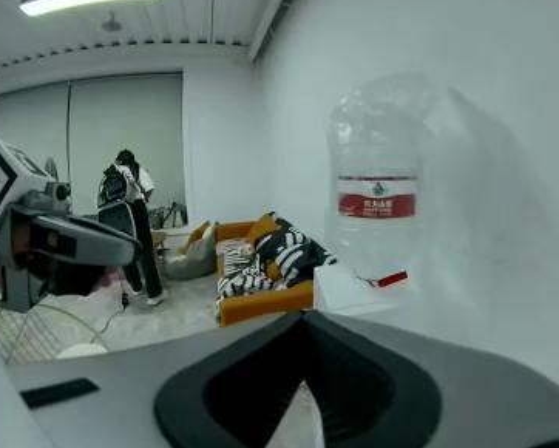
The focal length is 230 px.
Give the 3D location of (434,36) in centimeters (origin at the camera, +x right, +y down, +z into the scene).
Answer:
(48.3, -58.7, 50.2)

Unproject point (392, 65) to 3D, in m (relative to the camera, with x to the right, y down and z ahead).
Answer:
(0.429, -0.604, 0.710)

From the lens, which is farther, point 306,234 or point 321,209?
point 306,234

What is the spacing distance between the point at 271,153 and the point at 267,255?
1.510 metres

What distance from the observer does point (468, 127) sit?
49.1cm

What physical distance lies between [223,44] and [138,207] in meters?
2.455

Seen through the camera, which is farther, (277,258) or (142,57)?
(142,57)

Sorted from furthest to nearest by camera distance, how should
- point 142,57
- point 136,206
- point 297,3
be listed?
point 142,57 → point 136,206 → point 297,3

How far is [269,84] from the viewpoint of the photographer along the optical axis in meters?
2.475

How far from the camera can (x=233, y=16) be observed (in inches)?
79.09

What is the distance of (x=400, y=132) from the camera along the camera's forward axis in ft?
1.532

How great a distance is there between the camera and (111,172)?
192.2 cm

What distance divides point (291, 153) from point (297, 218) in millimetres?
577

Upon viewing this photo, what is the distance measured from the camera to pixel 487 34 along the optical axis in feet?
1.144

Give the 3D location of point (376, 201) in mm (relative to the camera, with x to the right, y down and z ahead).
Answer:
(230, -51, 525)

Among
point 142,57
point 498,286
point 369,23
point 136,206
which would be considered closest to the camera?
point 498,286

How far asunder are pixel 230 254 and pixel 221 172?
1.393 metres

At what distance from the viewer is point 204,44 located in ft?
8.549

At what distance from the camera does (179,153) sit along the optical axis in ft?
10.307

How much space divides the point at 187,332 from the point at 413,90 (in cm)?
198.9

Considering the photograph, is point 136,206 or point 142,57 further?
point 142,57

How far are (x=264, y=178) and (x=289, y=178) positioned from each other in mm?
1111

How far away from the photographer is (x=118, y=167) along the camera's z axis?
2.026 m
